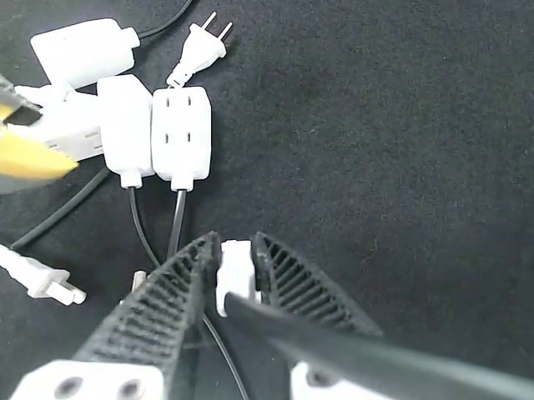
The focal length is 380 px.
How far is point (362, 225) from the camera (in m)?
0.202
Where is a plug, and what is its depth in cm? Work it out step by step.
Position in the image: (235, 276)
Edges: (217, 278), (254, 278)
Size in the image = 254 - 217 = 37 px
Real size ≈ 1.2 cm
Distance from the camera = focal length * real size / size in the image = 380 * 1.2 / 37 = 12.3 cm
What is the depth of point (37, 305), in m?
0.198
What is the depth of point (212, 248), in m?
0.122
